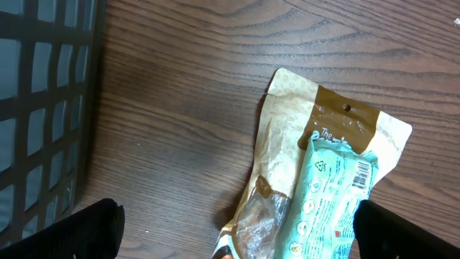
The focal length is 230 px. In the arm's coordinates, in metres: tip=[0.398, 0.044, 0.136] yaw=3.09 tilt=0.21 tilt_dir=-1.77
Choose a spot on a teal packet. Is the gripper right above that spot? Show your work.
Teal packet: at (330, 201)
Going straight down, the gripper lands at: (226, 128)
Error right in the picture ≈ 0.092 m
Error up in the picture ≈ -0.054 m
Picture right, in the arm's axes = (cos(yaw), sin(yaw)) = (cos(3.09), sin(3.09)) = (-0.999, 0.052)
Picture up, in the arm's axes = (-sin(yaw), cos(yaw)) = (-0.052, -0.999)
Move = error right × picture right + error up × picture up = 0.092 × (-0.999, 0.052) + (-0.054) × (-0.052, -0.999) = (-0.089, 0.059) m
Goal = tip + move = (0.398, 0.044) + (-0.089, 0.059) = (0.309, 0.103) m
Distance to move = √((-0.089)² + 0.059²) = 0.107 m
Lined up (within 0.02 m)? 0.107 ≥ 0.02, so no
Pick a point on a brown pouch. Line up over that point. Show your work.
Brown pouch: at (288, 137)
Going straight down, the gripper lands at: (226, 128)
Error right in the picture ≈ 0.056 m
Error up in the picture ≈ -0.001 m
Picture right, in the arm's axes = (cos(yaw), sin(yaw)) = (cos(3.09), sin(3.09)) = (-0.999, 0.052)
Picture up, in the arm's axes = (-sin(yaw), cos(yaw)) = (-0.052, -0.999)
Move = error right × picture right + error up × picture up = 0.056 × (-0.999, 0.052) + (-0.001) × (-0.052, -0.999) = (-0.056, 0.004) m
Goal = tip + move = (0.398, 0.044) + (-0.056, 0.004) = (0.342, 0.048) m
Distance to move = √((-0.056)² + 0.004²) = 0.056 m
Lined up already (within 0.02 m)? 0.056 ≥ 0.02, so no
